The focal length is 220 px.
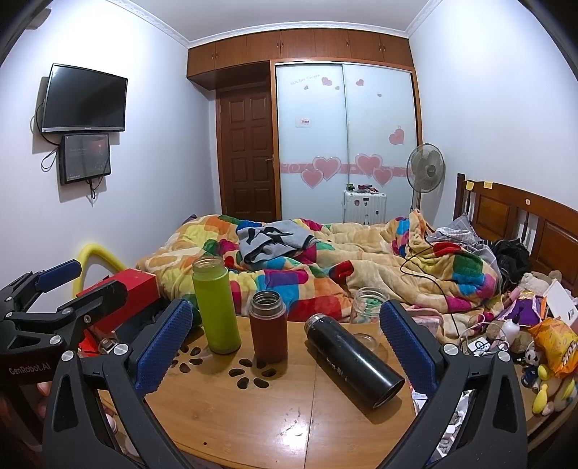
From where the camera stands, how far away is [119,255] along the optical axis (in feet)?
4.32

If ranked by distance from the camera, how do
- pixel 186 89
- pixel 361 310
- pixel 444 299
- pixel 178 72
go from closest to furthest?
pixel 361 310
pixel 444 299
pixel 178 72
pixel 186 89

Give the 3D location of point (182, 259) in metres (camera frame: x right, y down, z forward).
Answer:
(-0.381, 0.074, 0.772)

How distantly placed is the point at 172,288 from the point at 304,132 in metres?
1.96

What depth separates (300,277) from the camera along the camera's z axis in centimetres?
71.2

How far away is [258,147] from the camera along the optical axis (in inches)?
107.74

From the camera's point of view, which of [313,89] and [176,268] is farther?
[313,89]

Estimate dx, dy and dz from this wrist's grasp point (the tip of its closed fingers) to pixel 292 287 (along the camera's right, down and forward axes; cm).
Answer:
(2.4, 11.0, 54.6)

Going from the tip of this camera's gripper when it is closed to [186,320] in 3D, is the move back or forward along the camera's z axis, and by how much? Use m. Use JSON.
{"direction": "back", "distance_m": 0.020}

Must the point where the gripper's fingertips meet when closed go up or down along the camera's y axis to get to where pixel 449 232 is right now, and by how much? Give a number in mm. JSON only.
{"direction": "up", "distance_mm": 67}

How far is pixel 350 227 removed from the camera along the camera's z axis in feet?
4.20

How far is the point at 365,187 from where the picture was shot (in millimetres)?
1855

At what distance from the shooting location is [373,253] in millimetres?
896

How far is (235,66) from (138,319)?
2.49 meters

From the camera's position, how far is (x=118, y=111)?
3.420ft

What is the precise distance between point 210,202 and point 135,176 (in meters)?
1.47

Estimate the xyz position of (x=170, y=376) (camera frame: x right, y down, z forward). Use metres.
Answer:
(-0.201, 0.242, 0.303)

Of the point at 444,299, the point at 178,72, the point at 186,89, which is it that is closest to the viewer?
the point at 444,299

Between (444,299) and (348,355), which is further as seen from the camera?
(444,299)

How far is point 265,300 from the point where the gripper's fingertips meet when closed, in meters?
0.22

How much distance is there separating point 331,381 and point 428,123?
7.746ft

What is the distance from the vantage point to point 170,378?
29.8cm

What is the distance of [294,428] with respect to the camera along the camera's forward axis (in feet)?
0.74

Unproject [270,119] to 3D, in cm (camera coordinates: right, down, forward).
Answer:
(-18.4, -155.0, 258.9)

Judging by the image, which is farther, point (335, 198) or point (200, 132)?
point (200, 132)

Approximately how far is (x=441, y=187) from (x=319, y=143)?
1277 mm

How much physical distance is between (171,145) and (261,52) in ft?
4.55
